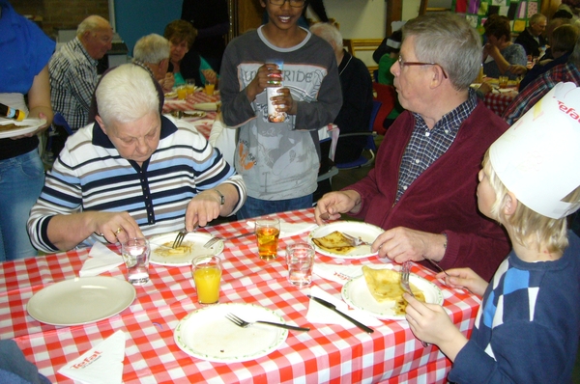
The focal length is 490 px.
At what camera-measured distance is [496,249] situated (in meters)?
1.85

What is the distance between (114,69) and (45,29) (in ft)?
23.7

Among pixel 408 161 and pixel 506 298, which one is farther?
pixel 408 161

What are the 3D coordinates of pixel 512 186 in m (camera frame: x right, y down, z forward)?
(0.58, -0.01, 1.29)

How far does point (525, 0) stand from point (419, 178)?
10.6m

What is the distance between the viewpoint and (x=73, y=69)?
4145 millimetres

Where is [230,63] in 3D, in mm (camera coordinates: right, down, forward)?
(-324, -703, 2697)

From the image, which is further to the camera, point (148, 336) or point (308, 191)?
point (308, 191)

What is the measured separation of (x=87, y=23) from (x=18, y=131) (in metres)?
2.63

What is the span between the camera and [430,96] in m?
1.97

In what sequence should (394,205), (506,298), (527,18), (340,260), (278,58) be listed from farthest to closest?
1. (527,18)
2. (278,58)
3. (394,205)
4. (340,260)
5. (506,298)

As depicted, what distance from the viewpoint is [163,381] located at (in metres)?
1.13

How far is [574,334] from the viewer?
1.25 m

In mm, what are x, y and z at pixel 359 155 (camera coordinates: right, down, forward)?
(608, -319, 4352)

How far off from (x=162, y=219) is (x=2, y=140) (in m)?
0.97

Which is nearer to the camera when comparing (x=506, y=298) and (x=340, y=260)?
(x=506, y=298)

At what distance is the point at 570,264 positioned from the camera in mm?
1281

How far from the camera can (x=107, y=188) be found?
6.56 ft

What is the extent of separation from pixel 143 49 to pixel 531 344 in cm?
474

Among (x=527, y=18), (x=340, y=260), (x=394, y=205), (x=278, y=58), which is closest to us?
(x=340, y=260)

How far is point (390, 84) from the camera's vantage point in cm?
582

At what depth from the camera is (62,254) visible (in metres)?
1.79

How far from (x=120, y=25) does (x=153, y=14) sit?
22.7 inches
